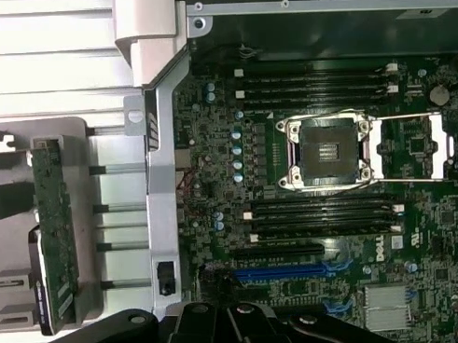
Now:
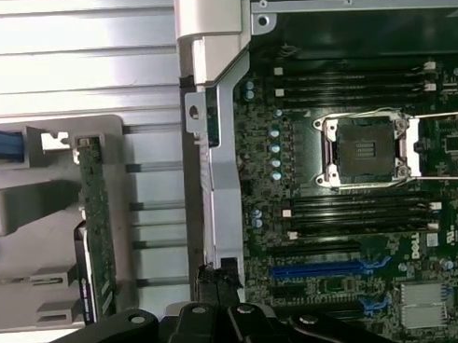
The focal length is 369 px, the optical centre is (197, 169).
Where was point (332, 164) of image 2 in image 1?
[295, 166]
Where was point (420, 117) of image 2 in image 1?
[382, 119]
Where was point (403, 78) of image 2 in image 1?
[366, 80]
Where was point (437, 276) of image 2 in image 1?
[401, 278]
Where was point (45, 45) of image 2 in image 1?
[8, 46]
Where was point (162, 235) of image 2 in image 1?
[126, 237]
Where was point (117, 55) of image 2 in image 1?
[81, 57]
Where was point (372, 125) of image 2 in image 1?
[335, 127]
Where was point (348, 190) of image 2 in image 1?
[311, 192]
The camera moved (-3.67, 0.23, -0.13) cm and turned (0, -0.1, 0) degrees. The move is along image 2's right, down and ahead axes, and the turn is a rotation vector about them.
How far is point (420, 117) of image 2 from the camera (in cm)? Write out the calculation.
In image 1: (382, 119)
Lens distortion: small
Without the rotation = (382, 119) rotated by (0, 0.1, 0) degrees = (383, 119)
Disparity in x = 383 - 420 = -37 px
Pixels from centre = 383 - 197 = 186 px
Depth = (focal length * move right - pixels from centre * move ahead) / disparity = (369 * (-3.67) - 186 * (-0.13)) / (-37) = (-1354.23 - (-24.18)) / (-37) = -1330.05 / (-37) = 35.9 cm
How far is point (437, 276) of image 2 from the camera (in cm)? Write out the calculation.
In image 1: (401, 278)
Lens distortion: small
Without the rotation = (401, 278) rotated by (0, 0.1, 0) degrees = (402, 278)
Disparity in x = 402 - 437 = -35 px
Pixels from centre = 402 - 197 = 205 px
Depth = (focal length * move right - pixels from centre * move ahead) / disparity = (369 * (-3.67) - 205 * (-0.13)) / (-35) = (-1354.23 - (-26.65)) / (-35) = -1327.58 / (-35) = 37.9 cm
